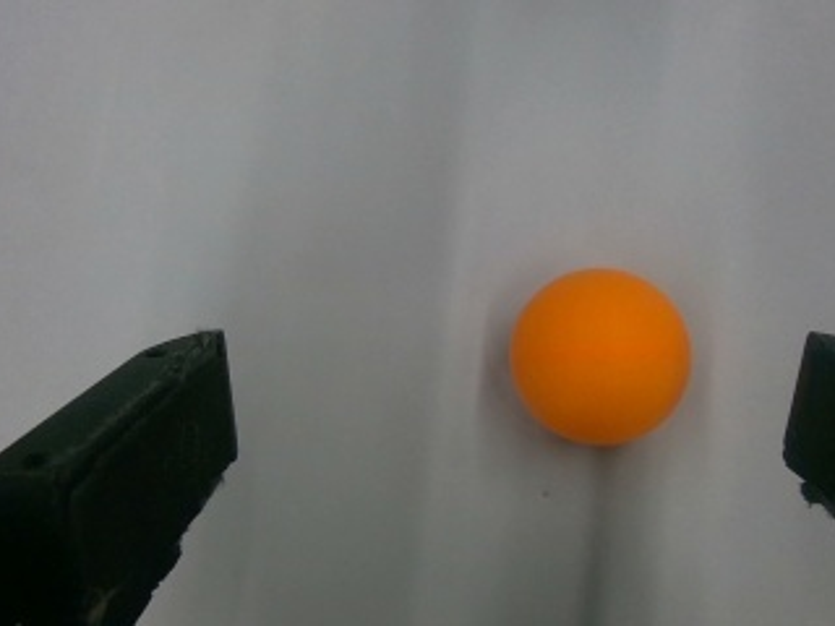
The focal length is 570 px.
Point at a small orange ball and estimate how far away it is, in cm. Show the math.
Position in the image: (601, 356)
Edges: (510, 358), (690, 358)
Span in the image = 690 − 510 = 180 px
Actual span ≈ 3.9 cm
Distance = focal length × actual span / span in the image = 570 × 3.9 / 180 = 12.3 cm
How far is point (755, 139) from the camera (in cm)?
15.3
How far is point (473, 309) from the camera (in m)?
0.160
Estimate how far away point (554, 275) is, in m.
0.157
